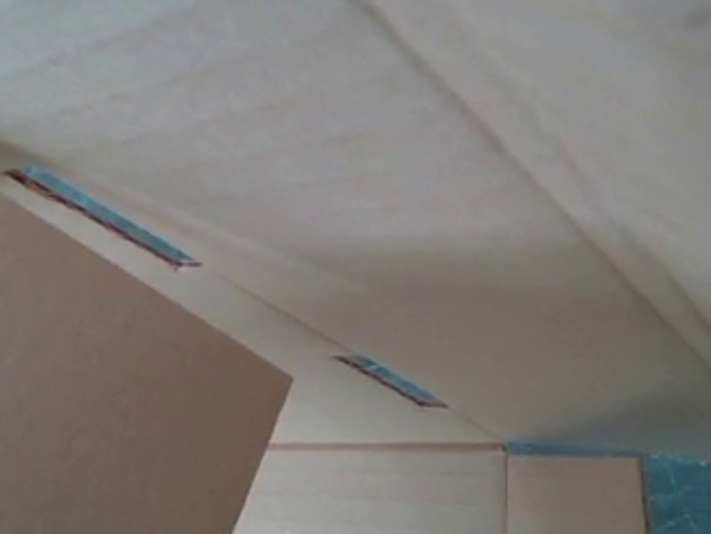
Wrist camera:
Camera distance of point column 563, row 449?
Around 11.1 centimeters.
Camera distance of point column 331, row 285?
Around 8.4 centimeters.
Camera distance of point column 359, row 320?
Around 9.1 centimeters.
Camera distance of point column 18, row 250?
Around 6.7 centimeters.
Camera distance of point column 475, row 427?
Around 11.7 centimeters.
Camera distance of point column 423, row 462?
Around 13.0 centimeters.
